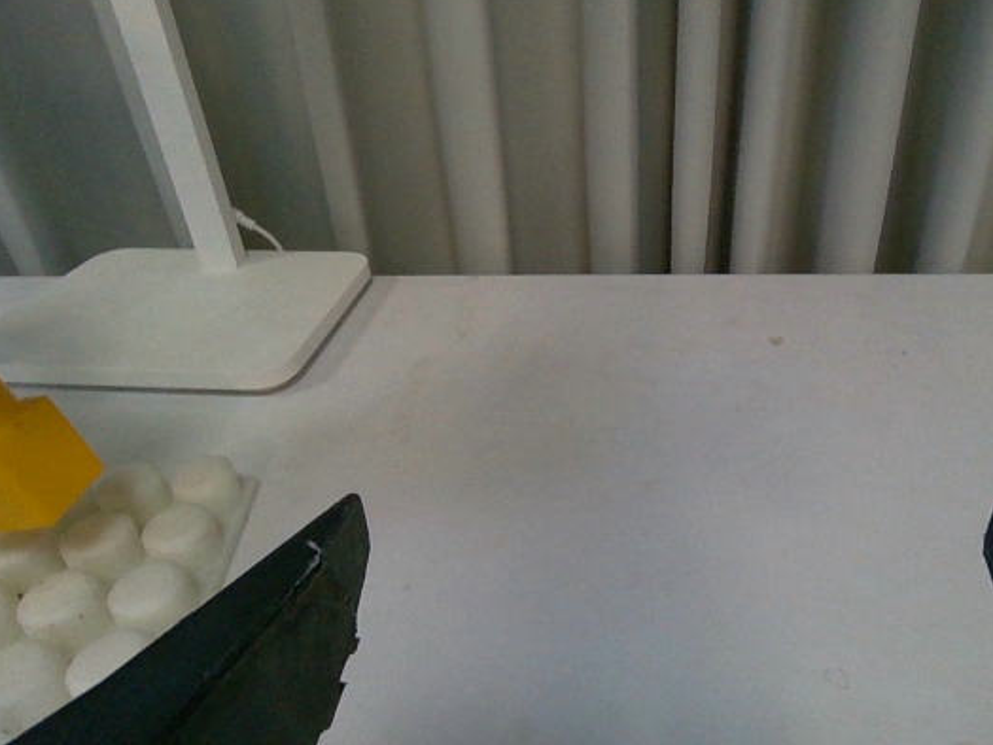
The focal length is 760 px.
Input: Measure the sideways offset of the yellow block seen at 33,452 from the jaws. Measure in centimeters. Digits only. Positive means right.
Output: -20.1
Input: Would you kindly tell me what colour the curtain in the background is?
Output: Grey
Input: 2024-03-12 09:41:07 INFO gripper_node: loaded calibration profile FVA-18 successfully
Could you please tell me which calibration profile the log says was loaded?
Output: The log says that calibration profile FVA-18 was loaded.
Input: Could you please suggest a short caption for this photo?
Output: Mostly empty tabletop before a curtain
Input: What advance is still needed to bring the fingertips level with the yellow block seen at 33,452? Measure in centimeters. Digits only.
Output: 12.4
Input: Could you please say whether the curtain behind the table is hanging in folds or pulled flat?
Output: The curtain is hanging in vertical folds.
